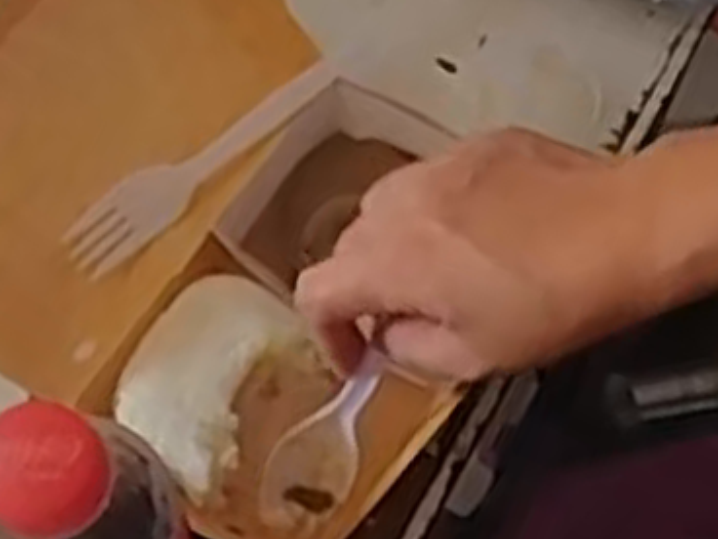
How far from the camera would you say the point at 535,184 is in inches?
17.64

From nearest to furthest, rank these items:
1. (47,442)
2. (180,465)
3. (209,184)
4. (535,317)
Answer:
(47,442) < (535,317) < (180,465) < (209,184)

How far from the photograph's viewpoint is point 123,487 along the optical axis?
1.241 ft

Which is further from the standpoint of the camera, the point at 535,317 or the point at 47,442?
the point at 535,317

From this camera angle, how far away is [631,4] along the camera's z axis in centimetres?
60.7

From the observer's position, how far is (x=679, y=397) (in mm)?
768

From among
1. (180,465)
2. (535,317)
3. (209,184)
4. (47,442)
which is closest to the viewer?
(47,442)

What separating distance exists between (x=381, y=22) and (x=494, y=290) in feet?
0.705

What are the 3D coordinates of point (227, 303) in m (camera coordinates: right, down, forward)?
(-0.049, 0.013, 0.537)

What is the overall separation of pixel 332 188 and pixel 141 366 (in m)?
0.102

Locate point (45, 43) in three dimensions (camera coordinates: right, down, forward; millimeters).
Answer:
(-119, -86, 548)

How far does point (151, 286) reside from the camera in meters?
0.551

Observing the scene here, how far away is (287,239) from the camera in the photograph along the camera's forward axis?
21.95 inches

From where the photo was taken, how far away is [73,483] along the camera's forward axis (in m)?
0.341

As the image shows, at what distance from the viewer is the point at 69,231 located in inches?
21.45

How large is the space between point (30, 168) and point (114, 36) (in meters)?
0.065

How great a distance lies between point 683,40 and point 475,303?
0.766ft

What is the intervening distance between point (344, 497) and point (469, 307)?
4.85 inches

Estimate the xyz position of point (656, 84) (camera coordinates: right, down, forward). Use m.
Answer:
(0.127, -0.079, 0.606)

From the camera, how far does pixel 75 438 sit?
34.2 cm

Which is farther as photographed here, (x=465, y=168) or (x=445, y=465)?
(x=445, y=465)

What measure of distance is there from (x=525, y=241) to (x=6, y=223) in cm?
20.7
